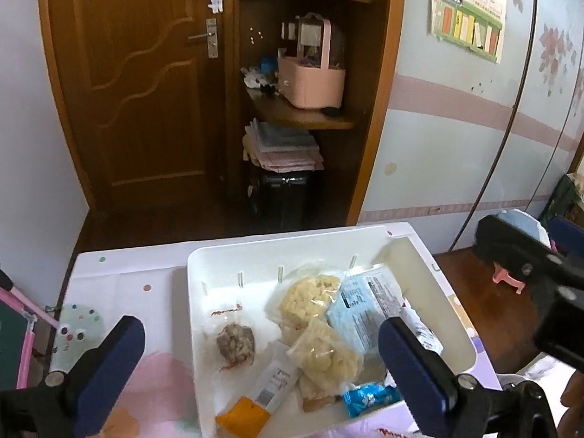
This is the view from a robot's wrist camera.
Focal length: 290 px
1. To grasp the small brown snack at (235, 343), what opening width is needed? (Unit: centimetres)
4.8 centimetres
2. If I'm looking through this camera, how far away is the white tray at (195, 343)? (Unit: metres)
0.273 metres
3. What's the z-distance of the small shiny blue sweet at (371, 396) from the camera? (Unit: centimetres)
27.3 centimetres
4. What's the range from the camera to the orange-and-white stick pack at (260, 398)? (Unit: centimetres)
27.9 centimetres
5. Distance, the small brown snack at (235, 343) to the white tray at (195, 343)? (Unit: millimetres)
70 millimetres
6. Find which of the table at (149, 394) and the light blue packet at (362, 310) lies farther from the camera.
the light blue packet
